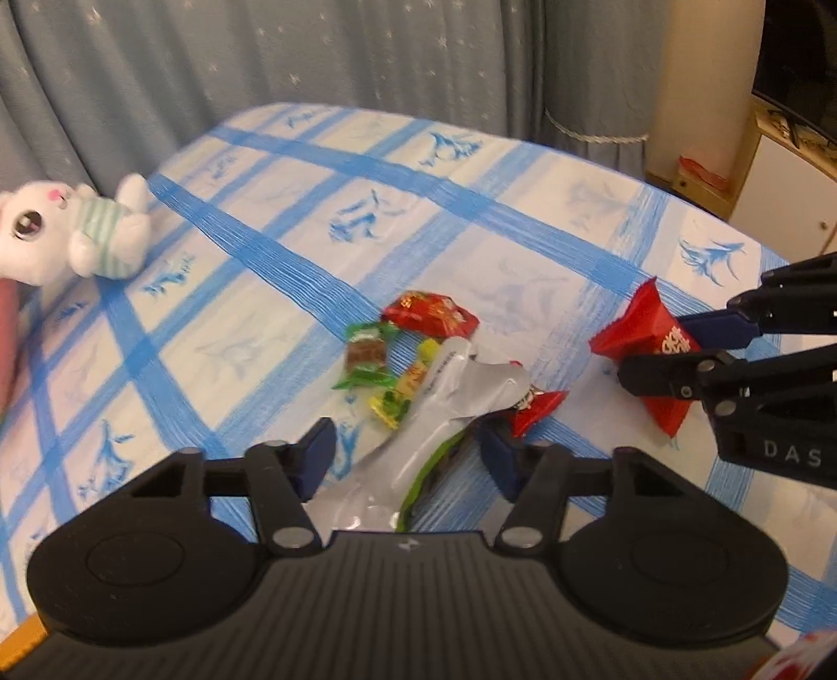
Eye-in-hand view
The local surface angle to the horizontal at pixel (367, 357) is 8°.
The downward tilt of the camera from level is 56°.
